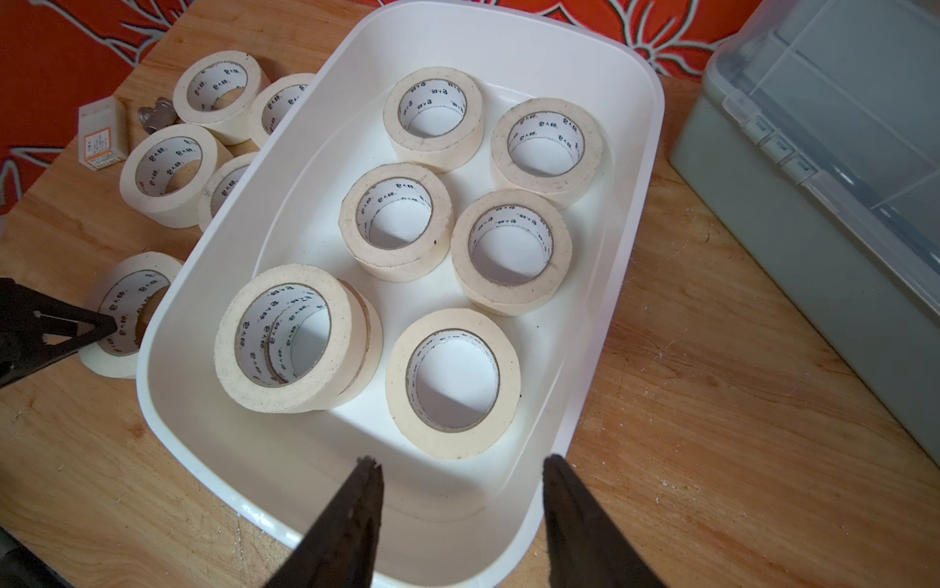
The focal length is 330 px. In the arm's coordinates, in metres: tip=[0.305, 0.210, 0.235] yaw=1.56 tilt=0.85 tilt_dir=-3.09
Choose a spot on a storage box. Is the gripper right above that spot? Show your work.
Storage box: pixel (655, 101)
Spot straight below the gripper: (477, 445)
Gap right in the picture ≈ 0.162 m
Gap up in the picture ≈ 0.266 m
Picture right, in the arm's axes = (cos(yaw), sin(yaw)) = (cos(1.56), sin(1.56)) = (0.011, 1.000)
Picture up, in the arm's axes = (-sin(yaw), cos(yaw)) = (-1.000, 0.011)
Move = gap right * picture right + gap up * picture up = 0.162 * (0.011, 1.000) + 0.266 * (-1.000, 0.011) = (-0.264, 0.165) m
Goal = tip + move = (0.305, 0.210) + (-0.264, 0.165) = (0.041, 0.375) m
Distance to move = sqrt((-0.264)^2 + 0.165^2) = 0.311 m
Lined up (within 0.02 m)? 0.311 >= 0.02, so no
